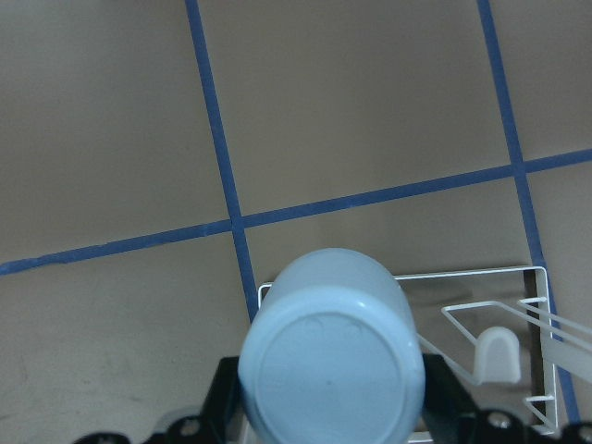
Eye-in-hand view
A string stretched from the surface at 437,265 to the surface at 159,297 would measure 9.1 inches.
The distance from the surface at 184,363 to the surface at 573,407 is 12.6 inches.
From the viewpoint of this photo, the surface at 563,150 is 14.0 inches away.
The image puts the surface at 573,407 at a depth of 13.7 inches.
The camera depth at the surface at 437,265 is 13.8 inches.
The distance of the surface at 573,365 from the surface at 373,289 is about 10.1 inches.
